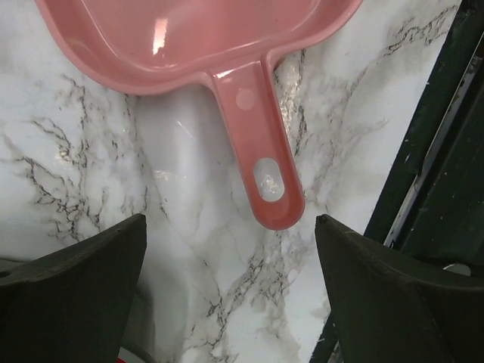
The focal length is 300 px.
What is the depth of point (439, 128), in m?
0.19
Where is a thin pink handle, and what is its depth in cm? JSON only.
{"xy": [244, 88], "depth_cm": 13.0}
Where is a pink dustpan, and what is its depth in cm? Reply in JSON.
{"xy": [140, 47], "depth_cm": 15.0}
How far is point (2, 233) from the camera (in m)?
0.19
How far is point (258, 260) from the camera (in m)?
0.22
